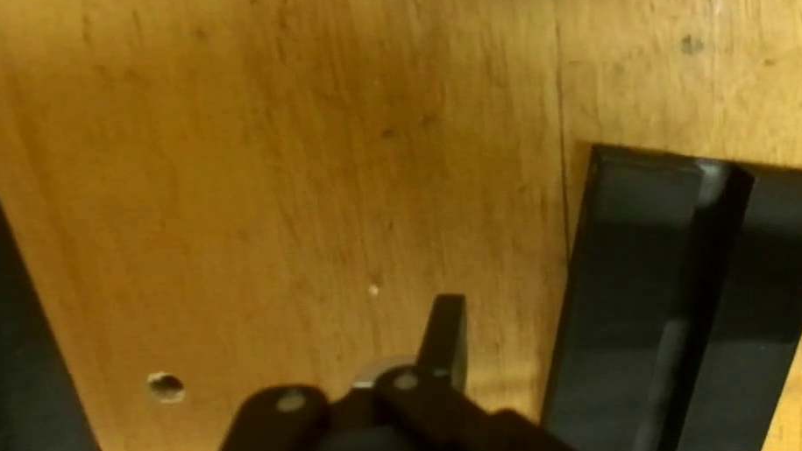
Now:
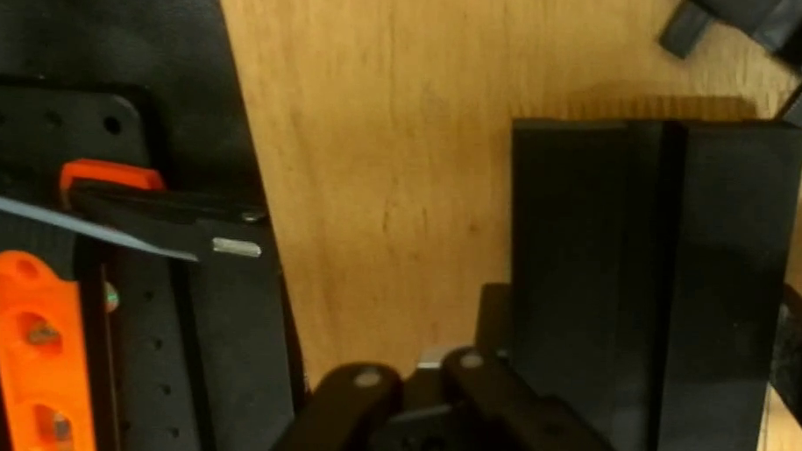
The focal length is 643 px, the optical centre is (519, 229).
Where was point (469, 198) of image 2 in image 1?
out of view
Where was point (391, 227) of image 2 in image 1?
[97, 37]
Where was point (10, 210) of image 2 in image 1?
out of view
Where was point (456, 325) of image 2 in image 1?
[200, 164]
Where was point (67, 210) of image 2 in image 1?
out of view
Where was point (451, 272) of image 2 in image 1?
[184, 94]
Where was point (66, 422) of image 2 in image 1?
out of view
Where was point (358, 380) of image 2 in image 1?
on the gripper
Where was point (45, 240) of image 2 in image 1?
out of view
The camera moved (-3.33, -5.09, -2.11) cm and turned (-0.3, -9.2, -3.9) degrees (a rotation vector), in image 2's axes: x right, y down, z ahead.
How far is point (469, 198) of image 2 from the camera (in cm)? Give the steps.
In image 1: out of view, so can't triangulate
Estimated depth ≈ 17.9 cm
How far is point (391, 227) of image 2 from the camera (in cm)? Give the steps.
In image 1: (97, 37)
Lens distortion: small
With the camera's turn undone = (97, 37) rotated by (0.3, 9.2, 3.9) degrees = (244, 27)
Shift in y = 27 - 227 = -200 px
Pixels from centre = 27 - 229 = -202 px
Depth = (focal length × move down - pixels from centre × move ahead) / shift = (643 × (-5.09) - (-202) × (-2.11)) / (-200) = (-3272.87 - 426.22) / (-200) = -3699.09 / (-200) = 18.5 cm
